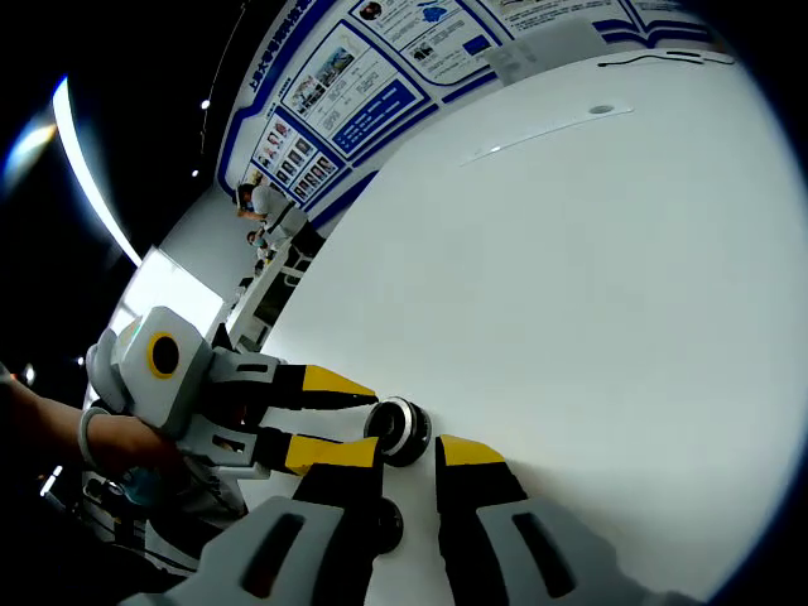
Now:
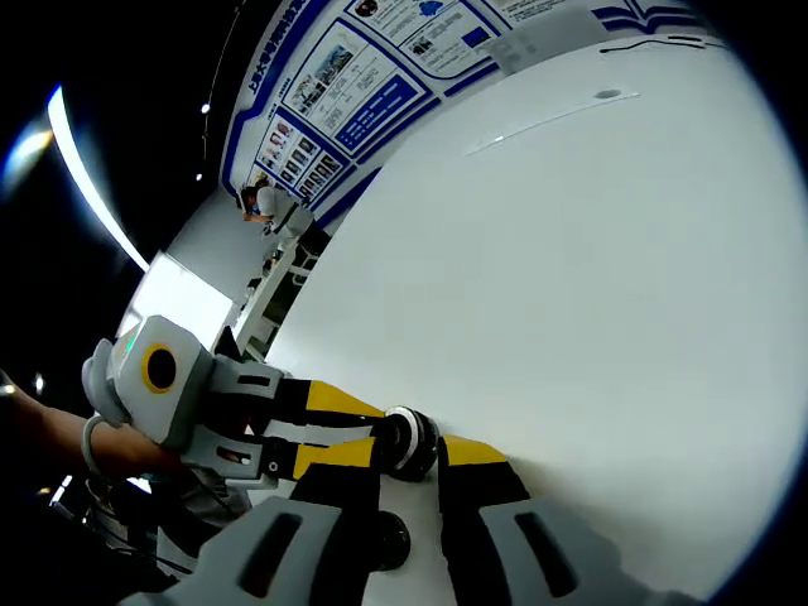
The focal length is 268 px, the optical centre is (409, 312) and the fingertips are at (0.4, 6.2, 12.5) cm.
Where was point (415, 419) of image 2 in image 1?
[409, 409]
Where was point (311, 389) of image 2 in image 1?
[306, 373]
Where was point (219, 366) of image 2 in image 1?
[217, 358]
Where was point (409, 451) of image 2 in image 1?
[402, 439]
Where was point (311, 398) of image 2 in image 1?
[306, 381]
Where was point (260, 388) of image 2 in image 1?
[259, 374]
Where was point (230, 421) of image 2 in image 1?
[227, 410]
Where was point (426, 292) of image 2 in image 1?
[421, 291]
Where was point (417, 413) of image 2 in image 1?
[411, 404]
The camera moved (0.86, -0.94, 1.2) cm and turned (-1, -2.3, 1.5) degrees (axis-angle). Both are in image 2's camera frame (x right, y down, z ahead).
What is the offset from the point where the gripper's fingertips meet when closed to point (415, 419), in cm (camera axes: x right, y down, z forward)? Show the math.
Match in image 1: (409, 409)
Lens distortion: too large to triangulate
Depth ≈ 13.2 cm
Right of the camera ≈ 0.4 cm
Down from the camera ≈ 5.6 cm
Offset = (right, down, depth) − fingertips = (0.4, 5.6, 13.2) − (0.4, 6.2, 12.5) = (0.0, -0.6, 0.7) cm
Between the fingers? maybe
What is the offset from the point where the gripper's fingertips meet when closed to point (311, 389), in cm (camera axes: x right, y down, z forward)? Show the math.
Match in image 1: (306, 373)
Lens distortion: too large to triangulate
Depth ≈ 14.5 cm
Right of the camera ≈ -5.7 cm
Down from the camera ≈ 4.5 cm
Offset = (right, down, depth) − fingertips = (-5.7, 4.5, 14.5) − (0.4, 6.2, 12.5) = (-6.1, -1.7, 2.0) cm
Between the fingers? no
